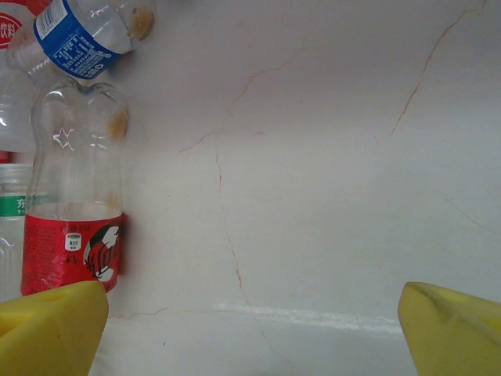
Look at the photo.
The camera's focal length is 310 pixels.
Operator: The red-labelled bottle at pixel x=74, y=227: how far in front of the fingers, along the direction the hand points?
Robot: About 11.6 cm.
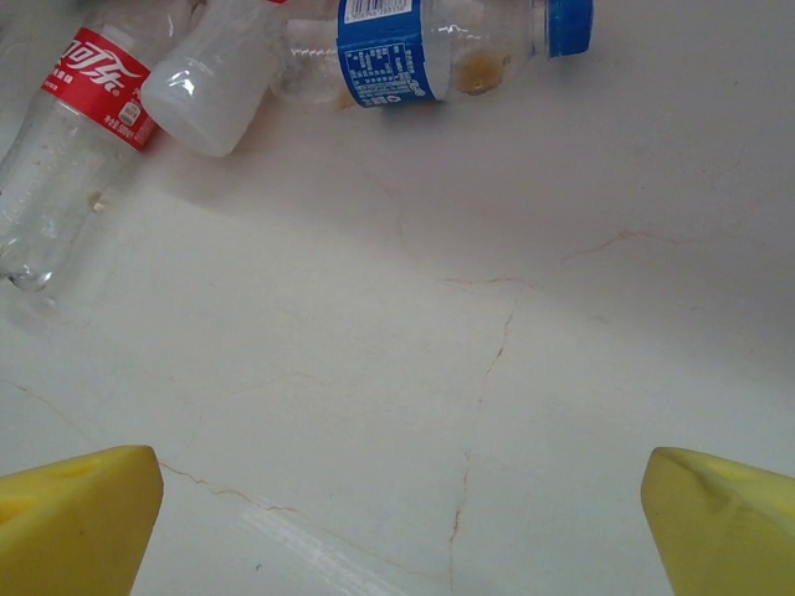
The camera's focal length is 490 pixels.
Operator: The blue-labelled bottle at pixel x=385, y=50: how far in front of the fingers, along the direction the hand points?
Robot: About 18.1 cm.
